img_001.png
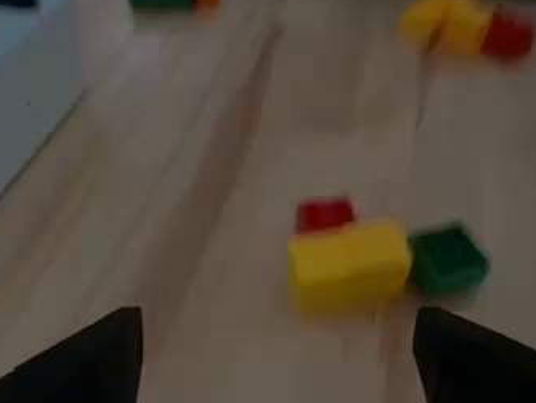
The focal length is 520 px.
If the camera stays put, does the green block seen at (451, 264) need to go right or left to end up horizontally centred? left
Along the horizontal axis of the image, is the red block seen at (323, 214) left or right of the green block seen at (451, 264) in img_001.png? left
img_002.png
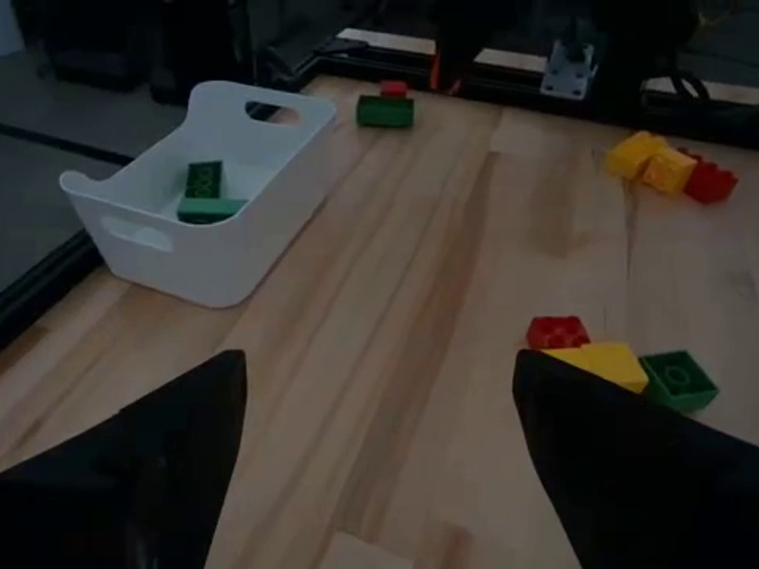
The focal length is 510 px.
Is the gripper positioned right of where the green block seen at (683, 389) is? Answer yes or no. no
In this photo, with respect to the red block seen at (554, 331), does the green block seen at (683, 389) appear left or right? right
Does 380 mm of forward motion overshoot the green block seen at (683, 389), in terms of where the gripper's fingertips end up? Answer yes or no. yes
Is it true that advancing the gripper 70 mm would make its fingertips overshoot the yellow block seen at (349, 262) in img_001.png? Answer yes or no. no
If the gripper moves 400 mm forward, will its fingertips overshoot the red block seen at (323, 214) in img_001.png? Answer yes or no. yes
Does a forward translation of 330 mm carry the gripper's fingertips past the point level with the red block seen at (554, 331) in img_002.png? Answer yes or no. yes
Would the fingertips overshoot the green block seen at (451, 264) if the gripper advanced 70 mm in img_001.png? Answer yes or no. no
